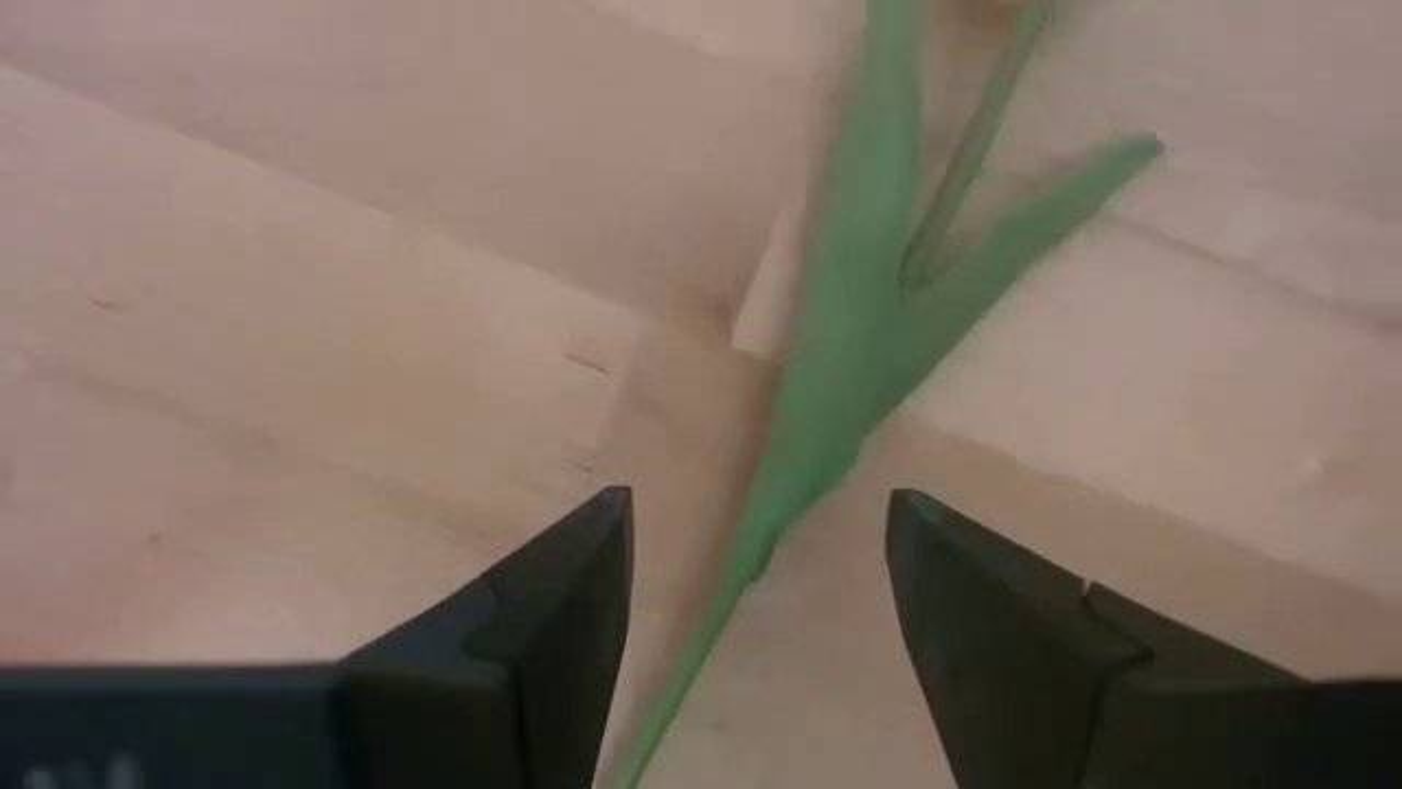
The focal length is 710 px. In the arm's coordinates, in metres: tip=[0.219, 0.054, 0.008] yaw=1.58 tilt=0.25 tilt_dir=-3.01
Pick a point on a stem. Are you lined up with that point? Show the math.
Stem: at (772, 516)
Where the gripper would land: (761, 480)
Offset right in the picture ≈ 0.002 m
Offset up in the picture ≈ -0.007 m
Picture right, in the arm's axes = (cos(yaw), sin(yaw)) = (cos(1.58), sin(1.58)) = (-0.009, 1.000)
Picture up, in the arm's axes = (-sin(yaw), cos(yaw)) = (-1.000, -0.009)
Move = offset right * picture right + offset up * picture up = 0.002 * (-0.009, 1.000) + (-0.007) * (-1.000, -0.009) = (0.007, 0.002) m
Target = tip + move = (0.219, 0.054) + (0.007, 0.002) = (0.226, 0.056) m
Length of the move = sqrt(0.007^2 + 0.002^2) = 0.007 m
Lined up (within 0.02 m)? 0.007 < 0.02, so yes
